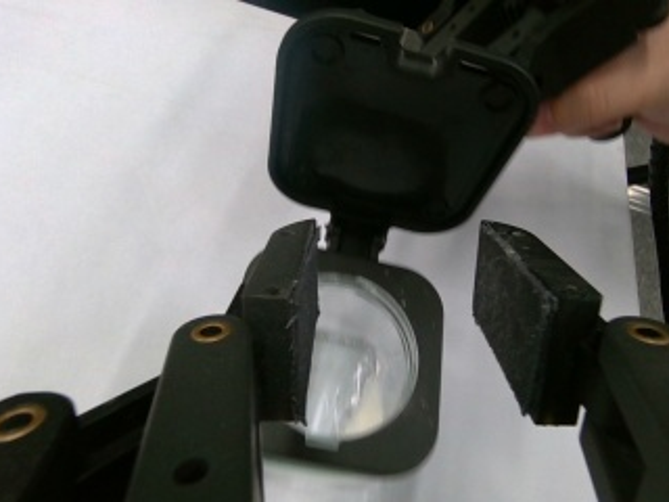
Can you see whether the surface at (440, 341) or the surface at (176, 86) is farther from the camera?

the surface at (176, 86)

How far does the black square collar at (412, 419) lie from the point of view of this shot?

14.5 cm

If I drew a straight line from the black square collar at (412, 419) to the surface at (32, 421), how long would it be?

11.1 cm

